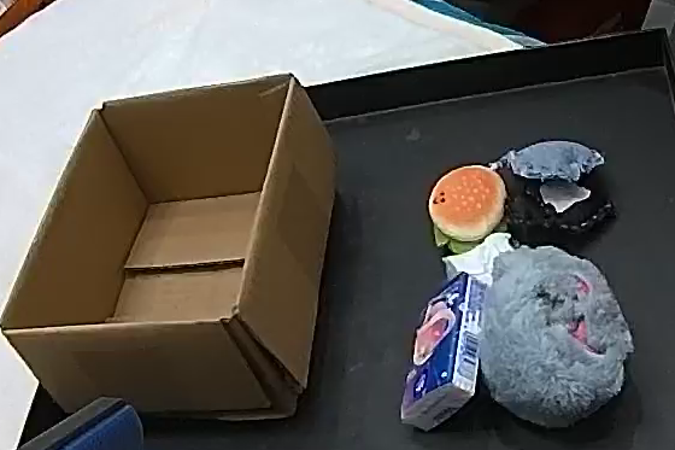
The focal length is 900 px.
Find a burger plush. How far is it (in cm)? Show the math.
Position in the image: (465, 200)
Edges: (430, 217), (507, 194)
Span in pixels = sqrt((507 - 430)^2 + (217 - 194)^2) = 80 px
Physical span: about 4.8 cm
Distance from the camera = focal length * physical span / span in pixels = 900 * 4.8 / 80 = 54.0 cm
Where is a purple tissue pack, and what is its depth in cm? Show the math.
Position in the image: (444, 352)
Edges: (431, 430), (466, 271)
Span in pixels = sqrt((466 - 431)^2 + (430 - 271)^2) = 163 px
Physical span: about 8.6 cm
Distance from the camera = focal length * physical span / span in pixels = 900 * 8.6 / 163 = 47.5 cm
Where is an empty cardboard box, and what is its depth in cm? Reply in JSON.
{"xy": [172, 255], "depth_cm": 59.8}
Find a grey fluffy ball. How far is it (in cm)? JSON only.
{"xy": [552, 335], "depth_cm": 42.7}
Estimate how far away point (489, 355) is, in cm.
43.5
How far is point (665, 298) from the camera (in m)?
0.49
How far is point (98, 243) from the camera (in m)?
0.56
